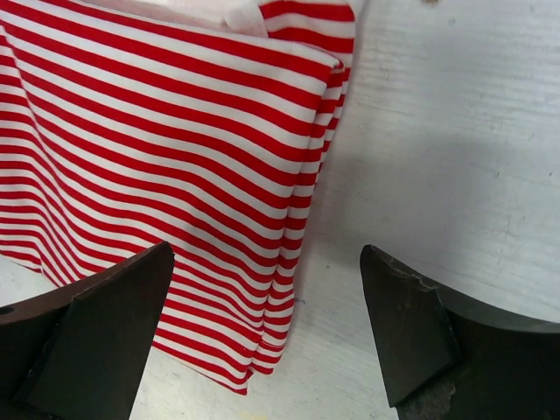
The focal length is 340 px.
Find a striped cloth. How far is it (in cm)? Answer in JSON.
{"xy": [149, 130], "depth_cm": 15.3}
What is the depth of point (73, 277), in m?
0.21
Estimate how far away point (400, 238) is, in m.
0.15
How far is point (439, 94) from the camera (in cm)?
12.2
